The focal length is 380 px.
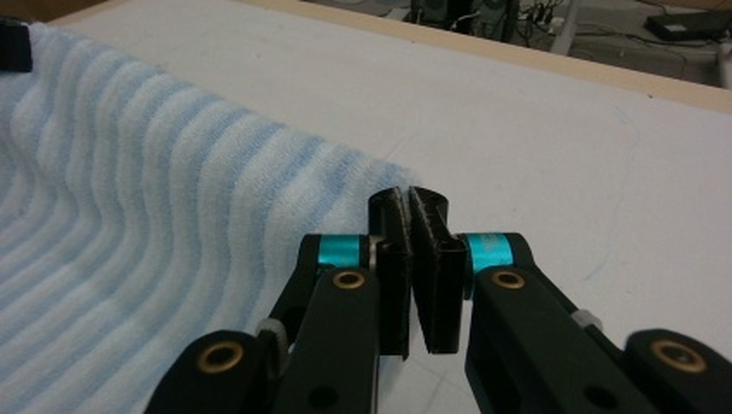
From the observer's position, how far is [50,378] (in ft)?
0.527

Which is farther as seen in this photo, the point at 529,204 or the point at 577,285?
the point at 529,204

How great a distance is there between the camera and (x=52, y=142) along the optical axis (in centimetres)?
19.9

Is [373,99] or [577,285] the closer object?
[577,285]

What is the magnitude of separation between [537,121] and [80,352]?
29.4 cm

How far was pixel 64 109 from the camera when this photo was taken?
19.1 cm

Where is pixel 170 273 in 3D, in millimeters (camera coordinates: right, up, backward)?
(-88, -30, -168)

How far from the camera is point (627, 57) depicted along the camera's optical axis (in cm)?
154.5

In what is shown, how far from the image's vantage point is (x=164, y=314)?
164mm

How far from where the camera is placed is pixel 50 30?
0.192 metres

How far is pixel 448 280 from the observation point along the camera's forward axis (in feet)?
0.251

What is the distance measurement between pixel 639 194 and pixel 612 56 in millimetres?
1725

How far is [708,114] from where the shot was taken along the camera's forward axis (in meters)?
0.255

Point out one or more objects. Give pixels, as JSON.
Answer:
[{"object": "towel", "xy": [173, 199]}]

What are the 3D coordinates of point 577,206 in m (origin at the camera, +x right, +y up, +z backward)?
(0.118, 0.000, -0.208)

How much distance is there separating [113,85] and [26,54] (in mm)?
60

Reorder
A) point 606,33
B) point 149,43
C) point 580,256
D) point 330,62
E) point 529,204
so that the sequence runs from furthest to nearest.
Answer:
point 606,33
point 149,43
point 330,62
point 529,204
point 580,256

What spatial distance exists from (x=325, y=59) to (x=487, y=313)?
324mm
